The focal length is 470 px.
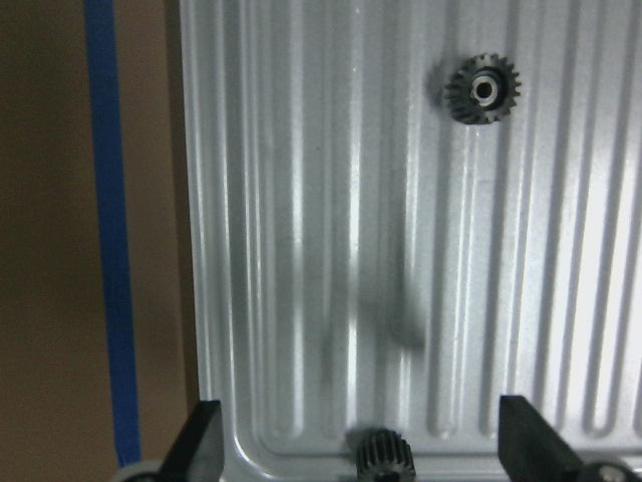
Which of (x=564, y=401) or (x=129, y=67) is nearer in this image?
(x=129, y=67)

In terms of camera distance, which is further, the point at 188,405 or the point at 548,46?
the point at 188,405

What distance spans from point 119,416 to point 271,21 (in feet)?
0.509

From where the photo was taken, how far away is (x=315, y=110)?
15.8 cm

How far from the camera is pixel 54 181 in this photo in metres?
0.164

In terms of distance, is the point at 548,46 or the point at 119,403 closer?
the point at 548,46

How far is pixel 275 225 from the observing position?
0.542 ft

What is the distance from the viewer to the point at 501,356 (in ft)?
0.574

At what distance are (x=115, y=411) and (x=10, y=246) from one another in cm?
7.3

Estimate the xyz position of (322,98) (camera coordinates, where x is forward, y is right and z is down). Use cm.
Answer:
(15.7, 0.0, -4.8)

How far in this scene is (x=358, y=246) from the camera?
0.548 ft

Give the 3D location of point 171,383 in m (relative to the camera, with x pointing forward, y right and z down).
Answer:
(0.178, -0.058, 0.054)

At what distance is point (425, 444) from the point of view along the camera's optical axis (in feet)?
0.596

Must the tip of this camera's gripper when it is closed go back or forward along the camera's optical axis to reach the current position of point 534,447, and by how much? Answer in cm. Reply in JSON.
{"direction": "back", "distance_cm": 4.0}

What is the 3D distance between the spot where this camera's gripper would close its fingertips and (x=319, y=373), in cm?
2.2

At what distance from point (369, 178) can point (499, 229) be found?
5.0 centimetres

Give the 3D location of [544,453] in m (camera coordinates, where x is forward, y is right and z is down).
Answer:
(0.115, 0.055, 0.052)

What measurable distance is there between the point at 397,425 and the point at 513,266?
0.244 feet

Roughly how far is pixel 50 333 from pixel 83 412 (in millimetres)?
33

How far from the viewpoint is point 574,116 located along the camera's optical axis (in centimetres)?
15.8

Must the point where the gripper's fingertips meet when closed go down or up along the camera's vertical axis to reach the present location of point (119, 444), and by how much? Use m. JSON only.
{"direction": "down", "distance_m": 0.022}

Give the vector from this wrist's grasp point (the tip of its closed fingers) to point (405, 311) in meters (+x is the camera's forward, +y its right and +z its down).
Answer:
(0.011, 0.019, -0.032)

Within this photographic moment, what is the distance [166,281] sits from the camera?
171mm

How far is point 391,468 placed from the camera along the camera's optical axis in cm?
16.9

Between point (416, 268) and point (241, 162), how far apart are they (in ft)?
0.238
